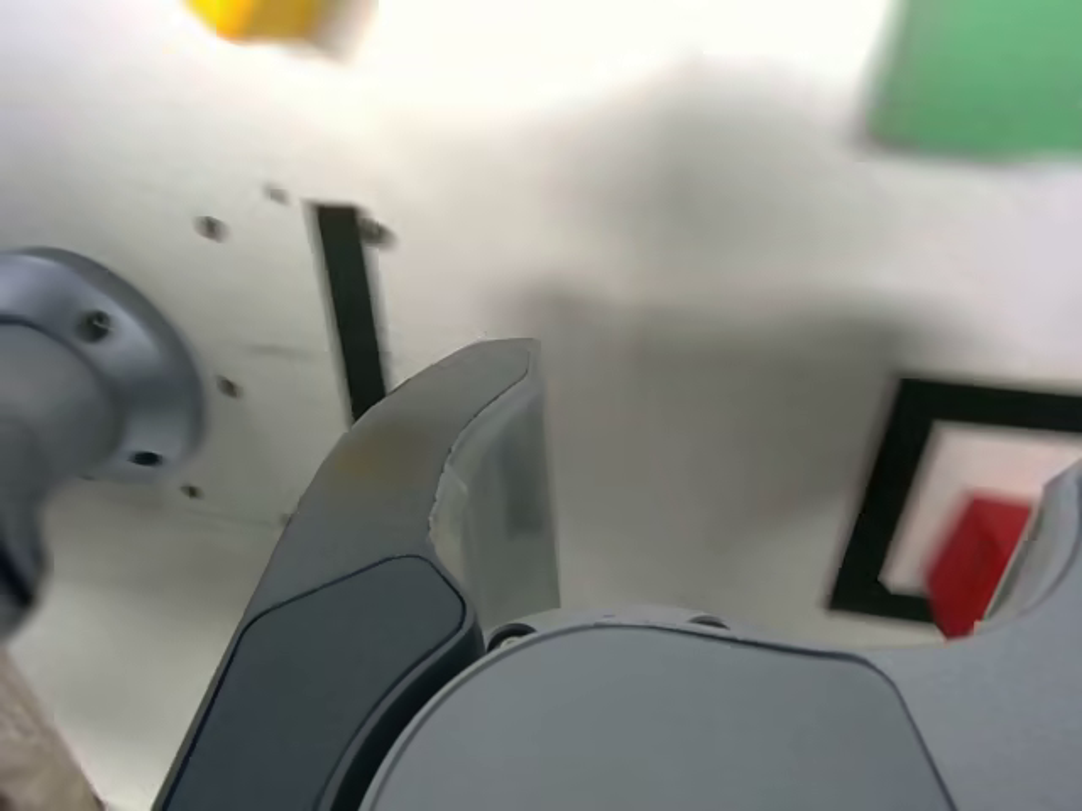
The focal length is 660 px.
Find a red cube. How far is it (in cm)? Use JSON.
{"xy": [981, 561], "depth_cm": 20.4}
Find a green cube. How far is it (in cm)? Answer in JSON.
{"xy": [998, 76], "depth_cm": 16.0}
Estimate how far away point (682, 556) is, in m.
0.258
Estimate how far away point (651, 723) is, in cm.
5.4
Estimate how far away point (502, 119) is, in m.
0.192
